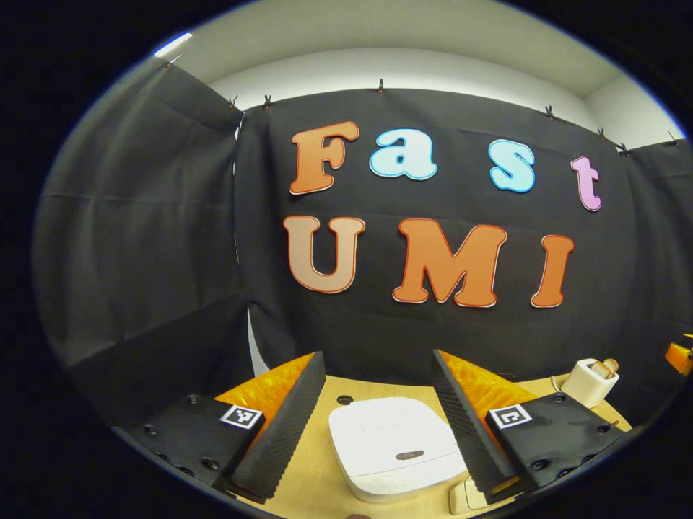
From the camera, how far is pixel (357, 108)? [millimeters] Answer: around 727 millimeters
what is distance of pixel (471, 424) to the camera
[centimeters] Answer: around 6.1 centimeters
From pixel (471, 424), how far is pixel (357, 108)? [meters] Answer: around 1.007 meters
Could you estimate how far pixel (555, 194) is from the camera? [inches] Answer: around 21.7 inches
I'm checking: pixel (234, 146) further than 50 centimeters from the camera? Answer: yes
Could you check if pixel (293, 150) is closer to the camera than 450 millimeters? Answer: no
